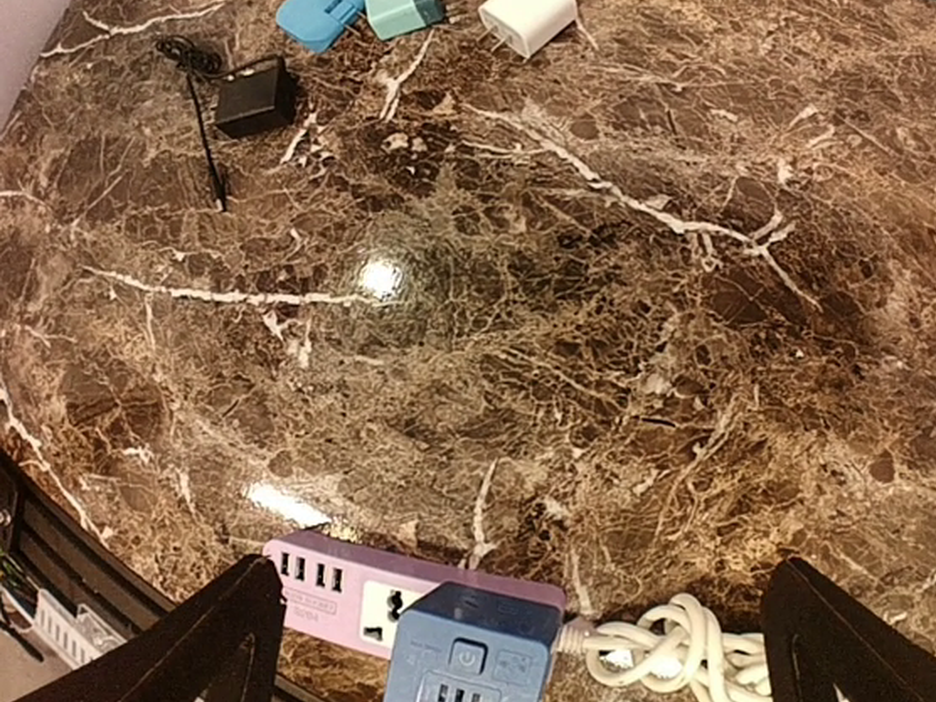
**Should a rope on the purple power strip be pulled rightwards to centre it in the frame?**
Yes

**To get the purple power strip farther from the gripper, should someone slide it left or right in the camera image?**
Left

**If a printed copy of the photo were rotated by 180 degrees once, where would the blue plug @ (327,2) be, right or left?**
Right

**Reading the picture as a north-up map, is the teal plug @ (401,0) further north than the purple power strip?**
Yes

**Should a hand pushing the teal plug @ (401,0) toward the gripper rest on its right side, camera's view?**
No

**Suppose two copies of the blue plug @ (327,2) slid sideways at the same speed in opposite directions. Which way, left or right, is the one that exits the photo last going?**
Right

